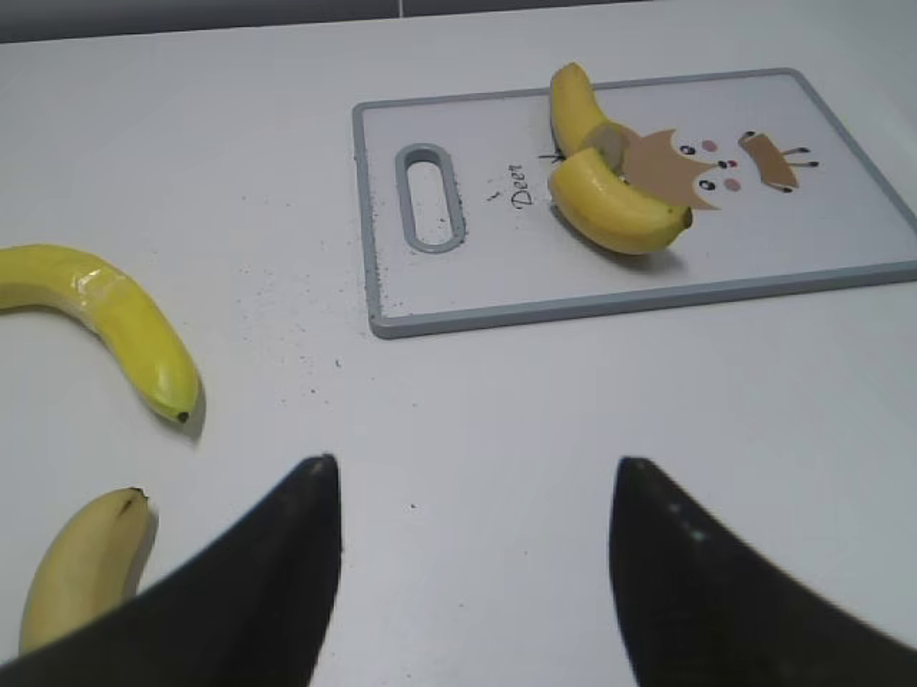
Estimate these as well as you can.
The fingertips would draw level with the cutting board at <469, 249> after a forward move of 333 millimetres.
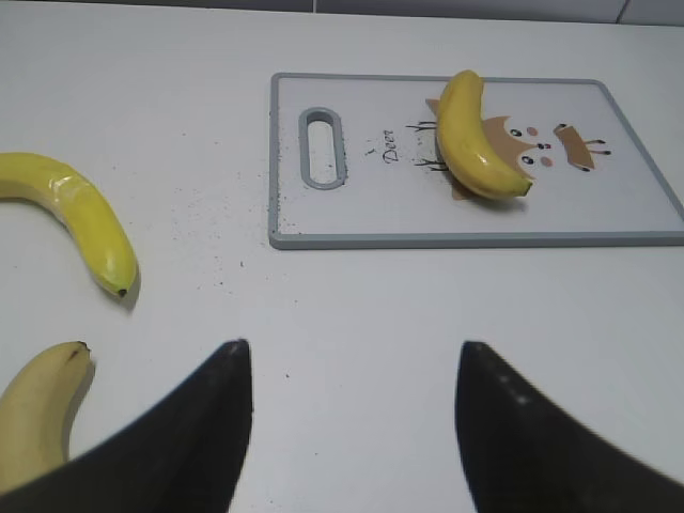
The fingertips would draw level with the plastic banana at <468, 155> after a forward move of 326 millimetres.
